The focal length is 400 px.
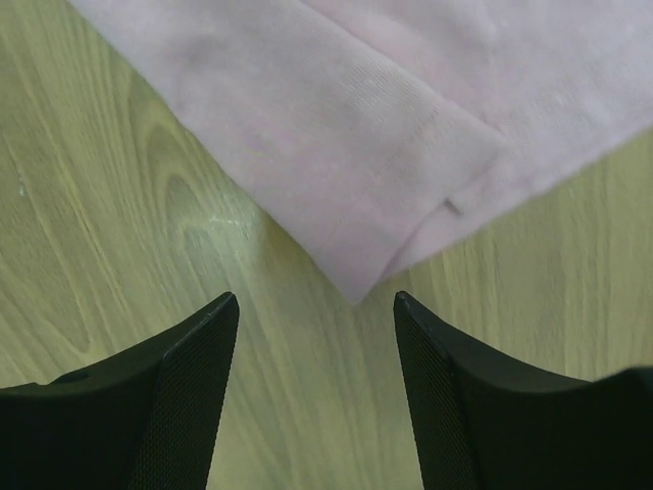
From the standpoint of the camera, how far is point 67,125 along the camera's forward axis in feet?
0.523

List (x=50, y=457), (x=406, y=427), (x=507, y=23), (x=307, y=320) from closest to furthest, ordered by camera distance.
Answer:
(x=50, y=457)
(x=507, y=23)
(x=307, y=320)
(x=406, y=427)

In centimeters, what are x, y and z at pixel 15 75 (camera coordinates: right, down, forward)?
(-12.1, -6.6, 15.3)

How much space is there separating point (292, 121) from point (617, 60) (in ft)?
0.401

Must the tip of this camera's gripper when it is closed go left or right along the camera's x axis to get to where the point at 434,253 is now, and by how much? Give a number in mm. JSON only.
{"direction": "right", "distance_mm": 52}

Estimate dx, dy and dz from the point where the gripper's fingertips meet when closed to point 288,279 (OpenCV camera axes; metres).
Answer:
(-0.013, -0.005, 0.034)

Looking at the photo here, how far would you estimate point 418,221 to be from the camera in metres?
0.170

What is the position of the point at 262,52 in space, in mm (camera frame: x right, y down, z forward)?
(-25, -72, 147)

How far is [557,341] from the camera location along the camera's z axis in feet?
0.630

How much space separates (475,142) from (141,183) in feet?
0.453

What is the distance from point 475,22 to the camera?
0.142 metres

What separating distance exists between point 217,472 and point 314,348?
10.1 centimetres

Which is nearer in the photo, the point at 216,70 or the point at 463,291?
the point at 216,70

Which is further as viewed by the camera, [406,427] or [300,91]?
[406,427]

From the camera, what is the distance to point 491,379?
6.9cm

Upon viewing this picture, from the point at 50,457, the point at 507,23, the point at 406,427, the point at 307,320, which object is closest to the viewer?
the point at 50,457

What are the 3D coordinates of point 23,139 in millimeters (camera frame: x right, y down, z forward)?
(-125, -44, 162)

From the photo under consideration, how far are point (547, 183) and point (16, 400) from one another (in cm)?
17.8

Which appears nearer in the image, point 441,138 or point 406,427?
point 441,138

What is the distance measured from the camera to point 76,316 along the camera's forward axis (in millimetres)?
192

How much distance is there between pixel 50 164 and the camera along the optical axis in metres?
0.166

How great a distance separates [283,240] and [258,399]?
90 millimetres

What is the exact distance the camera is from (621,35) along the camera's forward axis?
14.2 cm

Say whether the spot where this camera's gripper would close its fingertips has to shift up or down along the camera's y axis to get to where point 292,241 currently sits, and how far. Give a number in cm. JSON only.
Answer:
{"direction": "up", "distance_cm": 2.2}

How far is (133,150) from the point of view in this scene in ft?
0.534

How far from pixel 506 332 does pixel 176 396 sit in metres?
0.156

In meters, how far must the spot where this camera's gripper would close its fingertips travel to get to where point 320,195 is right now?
0.045
